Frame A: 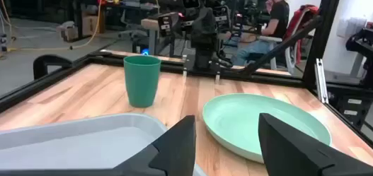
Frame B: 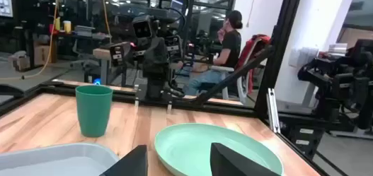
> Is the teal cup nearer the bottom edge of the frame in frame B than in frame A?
Yes.
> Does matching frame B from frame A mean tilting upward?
Yes.
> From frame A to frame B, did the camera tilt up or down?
Up.
